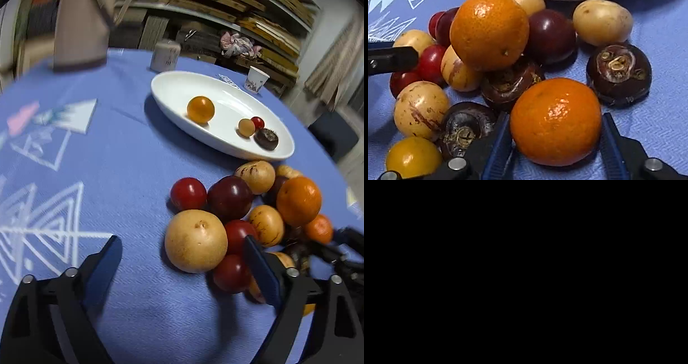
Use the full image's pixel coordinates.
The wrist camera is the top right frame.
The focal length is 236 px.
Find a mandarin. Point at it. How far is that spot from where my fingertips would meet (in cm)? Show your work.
Where the fingertips would meet: at (556, 126), depth ≈ 12.9 cm
Mandarin: at (556, 127), depth ≈ 9.8 cm
Ahead = object depth - fingertip depth = 9.8 - 12.9 = -3.1 cm
Right of the fingertips ≈ 0.0 cm
Down from the fingertips ≈ -0.8 cm
Distance = √(ahead² + right² + down²) = √((-3.1)² + 0.0² + (-0.8)²) = 3.2 cm
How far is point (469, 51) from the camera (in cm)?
12.1
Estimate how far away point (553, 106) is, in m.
0.10
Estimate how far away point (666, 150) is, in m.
0.11
